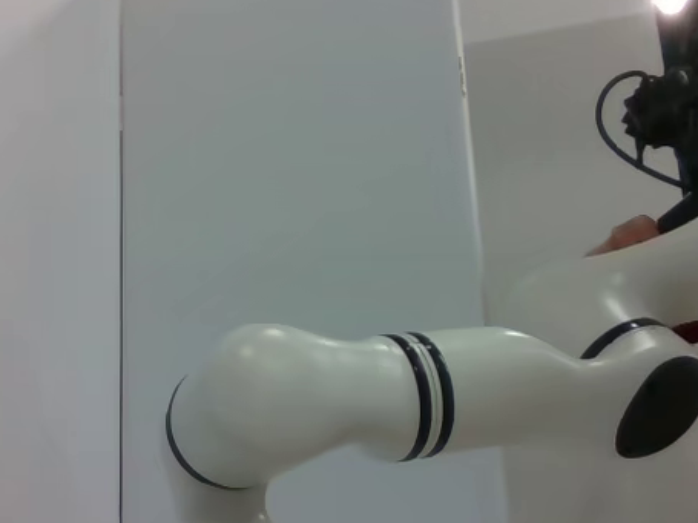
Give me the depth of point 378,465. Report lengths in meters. 0.928 m
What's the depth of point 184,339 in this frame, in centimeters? 99.4 cm
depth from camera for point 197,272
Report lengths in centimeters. 101.7 cm
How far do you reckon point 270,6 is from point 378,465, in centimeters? 54.4 cm
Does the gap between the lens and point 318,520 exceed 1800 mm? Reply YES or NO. NO
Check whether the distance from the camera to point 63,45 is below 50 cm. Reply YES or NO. NO
